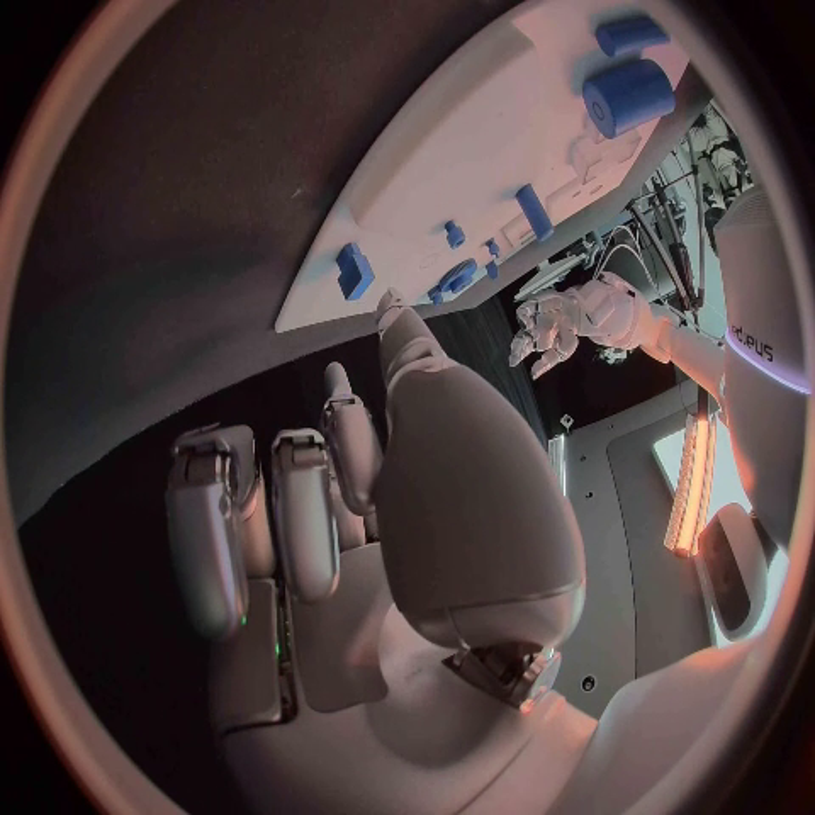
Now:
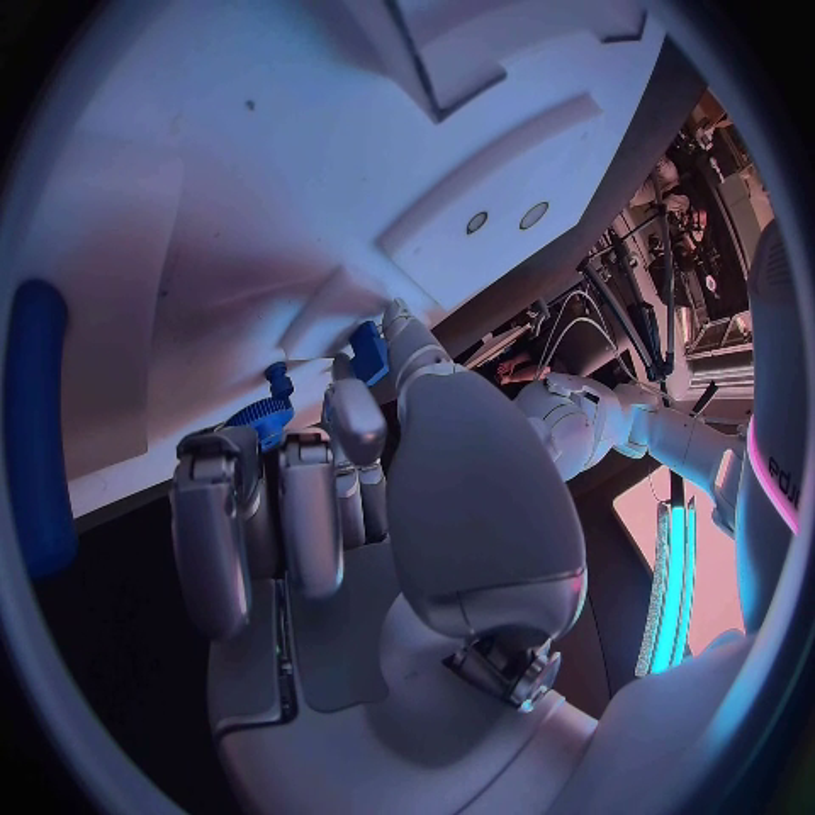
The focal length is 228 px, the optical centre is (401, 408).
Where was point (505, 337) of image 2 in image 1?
[561, 264]
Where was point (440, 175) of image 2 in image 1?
[562, 186]
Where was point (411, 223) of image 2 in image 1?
[551, 199]
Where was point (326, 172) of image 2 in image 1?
[542, 188]
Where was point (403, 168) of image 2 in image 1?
[555, 186]
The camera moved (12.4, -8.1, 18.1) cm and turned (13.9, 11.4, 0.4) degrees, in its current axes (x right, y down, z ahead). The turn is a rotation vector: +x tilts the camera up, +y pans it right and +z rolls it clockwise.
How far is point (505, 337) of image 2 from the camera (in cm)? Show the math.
In image 1: (561, 264)
Lens distortion: too large to triangulate
Depth ≈ 144.1 cm
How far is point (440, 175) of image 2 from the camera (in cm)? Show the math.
In image 1: (562, 186)
Lens distortion: too large to triangulate
Depth ≈ 6.8 cm
